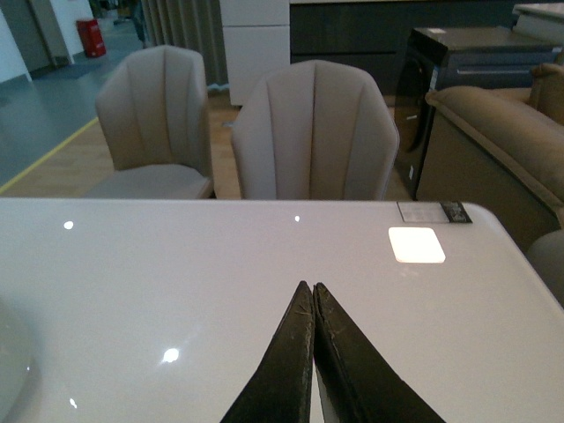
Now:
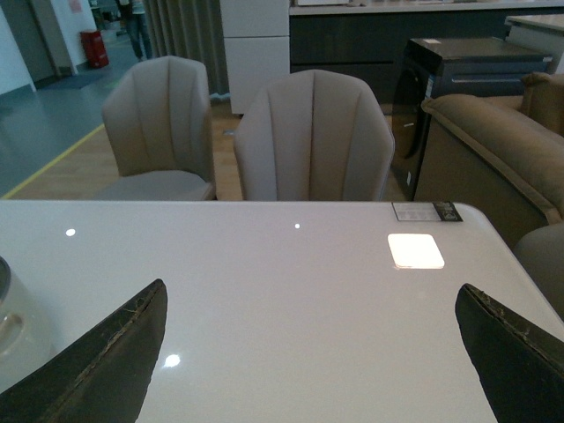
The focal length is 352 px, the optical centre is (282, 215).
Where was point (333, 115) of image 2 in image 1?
[335, 108]
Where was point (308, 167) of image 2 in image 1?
[309, 163]
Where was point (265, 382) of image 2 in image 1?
hidden
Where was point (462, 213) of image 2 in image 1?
[471, 214]
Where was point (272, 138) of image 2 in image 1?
[272, 132]
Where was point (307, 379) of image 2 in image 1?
hidden
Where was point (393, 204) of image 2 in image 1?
[398, 204]
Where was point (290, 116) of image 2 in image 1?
[290, 109]
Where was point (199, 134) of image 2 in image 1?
[196, 127]
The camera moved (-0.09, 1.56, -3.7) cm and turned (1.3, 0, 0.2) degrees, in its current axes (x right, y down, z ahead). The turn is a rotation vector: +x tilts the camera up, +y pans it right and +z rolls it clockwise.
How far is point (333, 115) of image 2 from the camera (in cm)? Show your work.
Match in image 1: (335, 108)
Lens distortion: small
Without the rotation = (335, 108) rotated by (-1.3, 0, -0.2) degrees = (334, 116)
Parallax in x = 334 - 333 = 1 px, too small to triangulate
Depth ≈ 101.9 cm
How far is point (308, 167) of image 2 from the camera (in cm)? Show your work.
Match in image 1: (309, 163)
Lens distortion: small
Without the rotation = (309, 163) rotated by (-1.3, 0, -0.2) degrees = (309, 171)
Parallax in y = 171 - 167 = 4 px, too small to triangulate
Depth ≈ 108.5 cm
